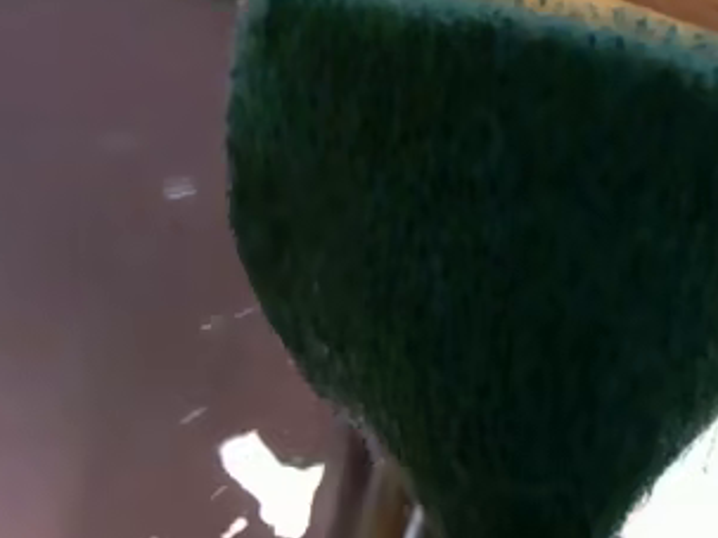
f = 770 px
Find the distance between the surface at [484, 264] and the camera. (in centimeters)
7.0
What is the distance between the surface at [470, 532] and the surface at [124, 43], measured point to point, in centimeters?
17.5
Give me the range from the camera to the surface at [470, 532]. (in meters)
0.072
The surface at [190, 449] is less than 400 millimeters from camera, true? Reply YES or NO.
YES.
